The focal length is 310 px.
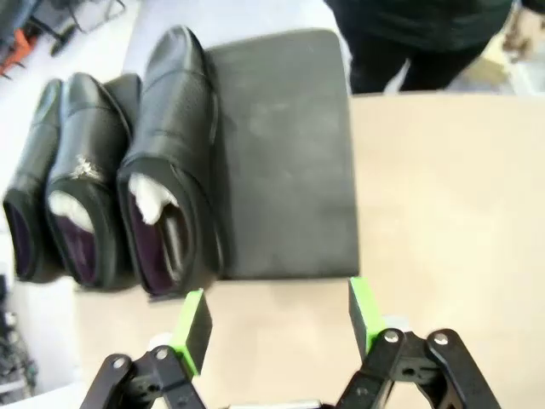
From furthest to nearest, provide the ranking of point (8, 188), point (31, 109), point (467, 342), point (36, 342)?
point (31, 109) > point (36, 342) > point (467, 342) > point (8, 188)

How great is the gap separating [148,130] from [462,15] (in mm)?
476

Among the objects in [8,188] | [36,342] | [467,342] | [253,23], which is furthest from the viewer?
[36,342]

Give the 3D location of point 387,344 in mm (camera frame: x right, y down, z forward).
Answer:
(37, 45, 91)

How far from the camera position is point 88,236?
0.296m

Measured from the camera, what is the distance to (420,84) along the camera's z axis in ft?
2.292

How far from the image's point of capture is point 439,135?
1.103ft

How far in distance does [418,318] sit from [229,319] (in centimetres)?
23.0

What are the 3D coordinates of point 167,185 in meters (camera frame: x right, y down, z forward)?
(-0.080, -0.018, 0.222)

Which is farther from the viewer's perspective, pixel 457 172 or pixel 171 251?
pixel 457 172

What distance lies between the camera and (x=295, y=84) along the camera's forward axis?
27.5 centimetres

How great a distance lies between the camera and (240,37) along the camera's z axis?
1.490m

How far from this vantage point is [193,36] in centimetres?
26.7

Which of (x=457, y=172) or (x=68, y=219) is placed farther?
(x=457, y=172)

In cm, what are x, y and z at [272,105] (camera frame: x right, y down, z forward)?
(-0.2, -9.9, 28.3)

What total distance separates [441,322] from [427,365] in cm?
27.9

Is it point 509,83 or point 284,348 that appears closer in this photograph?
point 284,348

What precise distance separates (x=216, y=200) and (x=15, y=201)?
0.239 m

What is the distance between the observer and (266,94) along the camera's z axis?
0.283m

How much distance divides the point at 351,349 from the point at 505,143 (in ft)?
1.061

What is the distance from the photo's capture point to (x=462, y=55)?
499 millimetres

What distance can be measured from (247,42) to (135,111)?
145 mm

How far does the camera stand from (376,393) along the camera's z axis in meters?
0.072
